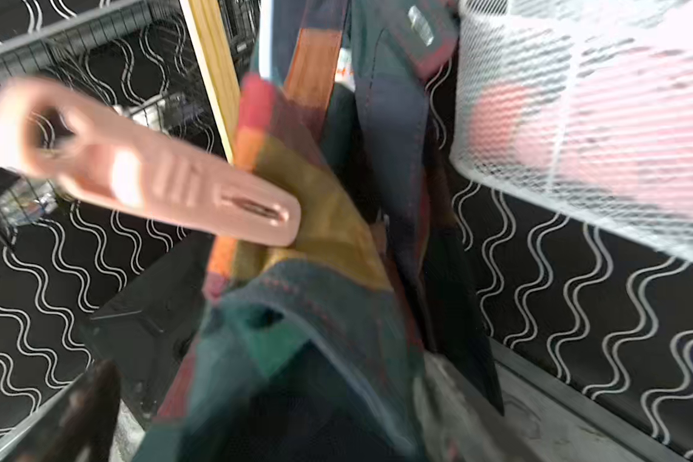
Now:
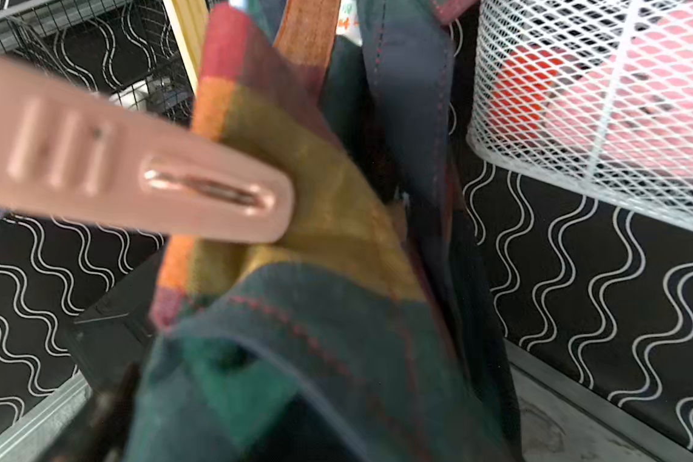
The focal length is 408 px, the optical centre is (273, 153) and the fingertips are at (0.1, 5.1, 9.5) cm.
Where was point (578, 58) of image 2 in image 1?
[536, 96]
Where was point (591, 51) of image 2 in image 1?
[546, 91]
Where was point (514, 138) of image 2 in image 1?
[488, 158]
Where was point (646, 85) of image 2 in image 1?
[588, 120]
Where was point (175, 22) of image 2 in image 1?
[201, 55]
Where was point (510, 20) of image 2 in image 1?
[483, 62]
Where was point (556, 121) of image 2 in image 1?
[521, 146]
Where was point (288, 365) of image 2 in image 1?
[301, 320]
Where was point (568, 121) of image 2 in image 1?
[530, 146]
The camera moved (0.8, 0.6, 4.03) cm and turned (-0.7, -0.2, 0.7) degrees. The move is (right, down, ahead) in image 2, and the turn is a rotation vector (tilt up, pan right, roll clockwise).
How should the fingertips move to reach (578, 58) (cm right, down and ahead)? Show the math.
Match in image 1: (536, 96)
Lens distortion: small
With the camera's turn undone = (536, 96) rotated by (0.7, 0.2, -0.7) degrees = (538, 88)
Parallax in x = 538 − 578 = -40 px
Pixels from centre = 538 − 273 = 265 px
Depth = (focal length × move right − pixels from centre × move ahead) / parallax = (408 × 0.8 − 265 × 4.03) / (-40) = (326.4 − 1067.95) / (-40) = -741.55 / (-40) = 18.5 cm
Right of the camera ≈ 13.9 cm
Down from the camera ≈ -4.0 cm
From the fingertips = (right, down, depth) − fingertips = (13.9, -4.0, 18.5) − (0.1, 5.1, 9.5) = (13.8, -9.1, 9.0) cm
Would the fingertips close on that exact spot? no
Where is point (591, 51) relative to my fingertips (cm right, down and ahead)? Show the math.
Match in image 1: (546, 91)
Lens distortion: small
With the camera's turn undone = (546, 91) rotated by (0.7, 0.2, -0.7) degrees = (548, 82)
Parallax in x = 548 − 591 = -43 px
Pixels from centre = 548 − 273 = 275 px
Depth = (focal length × move right − pixels from centre × move ahead) / parallax = (408 × 0.8 − 275 × 4.03) / (-43) = (326.4 − 1108.25) / (-43) = -781.85 / (-43) = 18.2 cm
Right of the camera ≈ 14.2 cm
Down from the camera ≈ -4.3 cm
From the fingertips = (right, down, depth) − fingertips = (14.2, -4.3, 18.2) − (0.1, 5.1, 9.5) = (14.1, -9.4, 8.7) cm
Would the fingertips close on that exact spot? no
